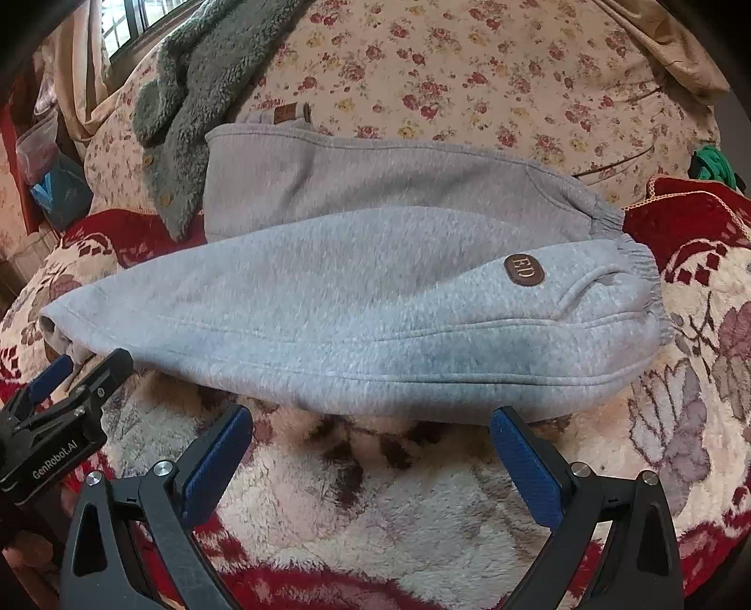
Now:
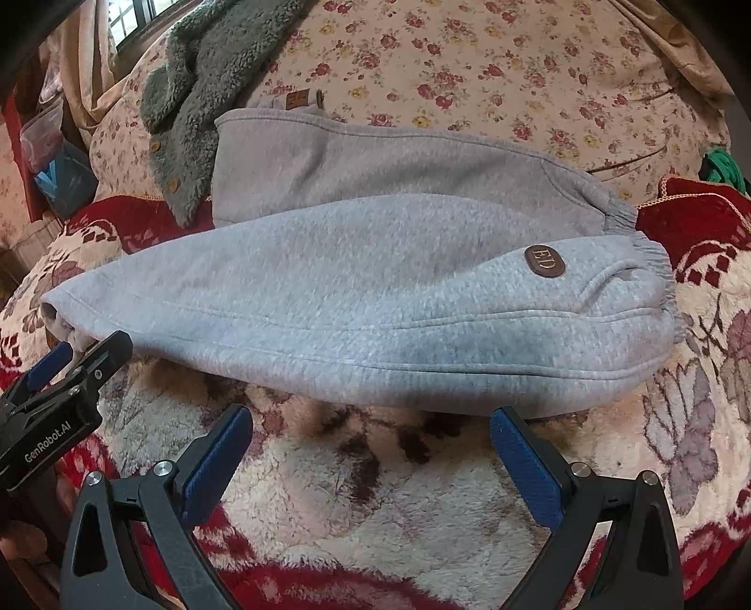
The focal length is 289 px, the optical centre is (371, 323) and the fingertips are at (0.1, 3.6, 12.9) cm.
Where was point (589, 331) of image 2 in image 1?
[567, 338]
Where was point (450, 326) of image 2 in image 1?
[428, 338]
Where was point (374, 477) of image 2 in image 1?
[358, 483]
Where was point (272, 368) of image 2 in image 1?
[259, 380]
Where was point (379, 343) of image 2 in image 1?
[360, 355]
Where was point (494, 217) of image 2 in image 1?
[475, 227]
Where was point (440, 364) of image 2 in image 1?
[417, 375]
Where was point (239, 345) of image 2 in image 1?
[230, 359]
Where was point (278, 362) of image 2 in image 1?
[264, 375]
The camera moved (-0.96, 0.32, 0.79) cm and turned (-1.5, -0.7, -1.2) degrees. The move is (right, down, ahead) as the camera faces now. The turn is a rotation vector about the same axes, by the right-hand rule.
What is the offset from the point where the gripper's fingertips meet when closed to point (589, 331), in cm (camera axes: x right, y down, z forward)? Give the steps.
In image 1: (567, 338)
Lens distortion: too large to triangulate
Estimated depth ≈ 13.9 cm
Right of the camera ≈ 13.3 cm
Down from the camera ≈ 0.5 cm
Offset = (right, down, depth) - fingertips = (13.3, 0.5, 13.9) - (0.1, 3.6, 12.9) = (13.2, -3.1, 1.0) cm
Is that point where the fingertips would close? no
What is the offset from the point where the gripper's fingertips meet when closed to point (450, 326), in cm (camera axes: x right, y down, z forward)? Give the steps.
In image 1: (428, 338)
Lens distortion: too large to triangulate
Estimated depth ≈ 16.6 cm
Right of the camera ≈ 4.7 cm
Down from the camera ≈ 0.2 cm
Offset = (right, down, depth) - fingertips = (4.7, 0.2, 16.6) - (0.1, 3.6, 12.9) = (4.6, -3.4, 3.7) cm
Is that point where the fingertips would close? no
